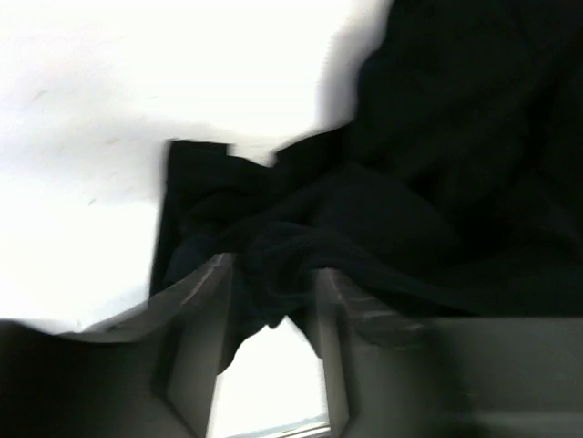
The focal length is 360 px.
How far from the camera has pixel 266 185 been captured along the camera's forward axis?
0.253m

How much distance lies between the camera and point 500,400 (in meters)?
0.030

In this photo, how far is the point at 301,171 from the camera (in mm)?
258

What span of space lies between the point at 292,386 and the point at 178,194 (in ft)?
0.653

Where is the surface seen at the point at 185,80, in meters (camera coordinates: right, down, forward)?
(-0.064, -0.091, 0.229)

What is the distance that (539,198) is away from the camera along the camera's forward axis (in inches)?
10.79

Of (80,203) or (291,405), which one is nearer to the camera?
(80,203)

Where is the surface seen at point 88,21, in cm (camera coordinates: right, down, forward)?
(-11.6, -11.8, 20.9)

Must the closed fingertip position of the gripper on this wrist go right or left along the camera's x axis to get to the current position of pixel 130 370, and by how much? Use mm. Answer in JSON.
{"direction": "left", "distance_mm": 18}

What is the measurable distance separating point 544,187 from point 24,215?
1.246 ft

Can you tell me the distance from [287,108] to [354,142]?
2.07 inches

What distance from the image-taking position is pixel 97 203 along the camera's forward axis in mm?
240

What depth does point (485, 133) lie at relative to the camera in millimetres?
265

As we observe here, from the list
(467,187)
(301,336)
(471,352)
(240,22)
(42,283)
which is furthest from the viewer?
(301,336)

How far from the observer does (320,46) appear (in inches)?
9.49

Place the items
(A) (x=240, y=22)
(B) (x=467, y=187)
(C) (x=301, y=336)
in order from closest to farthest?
(A) (x=240, y=22) → (B) (x=467, y=187) → (C) (x=301, y=336)

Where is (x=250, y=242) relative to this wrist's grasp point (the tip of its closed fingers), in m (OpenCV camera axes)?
(-0.017, -0.004, 0.085)

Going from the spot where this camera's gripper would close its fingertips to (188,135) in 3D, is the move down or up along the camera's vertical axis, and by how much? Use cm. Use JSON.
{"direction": "up", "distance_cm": 7.5}

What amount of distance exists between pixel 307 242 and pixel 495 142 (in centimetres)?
17.4

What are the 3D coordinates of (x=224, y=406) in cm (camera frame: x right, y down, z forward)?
(-5.3, 16.1, 31.1)

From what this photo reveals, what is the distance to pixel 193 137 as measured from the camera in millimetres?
240

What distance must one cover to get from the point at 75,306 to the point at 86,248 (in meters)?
0.046

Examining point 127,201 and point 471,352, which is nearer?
point 471,352

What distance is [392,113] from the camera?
0.239 metres

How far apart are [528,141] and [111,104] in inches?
12.40

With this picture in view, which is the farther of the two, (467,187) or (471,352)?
(467,187)

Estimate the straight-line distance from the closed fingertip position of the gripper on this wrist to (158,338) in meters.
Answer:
0.085
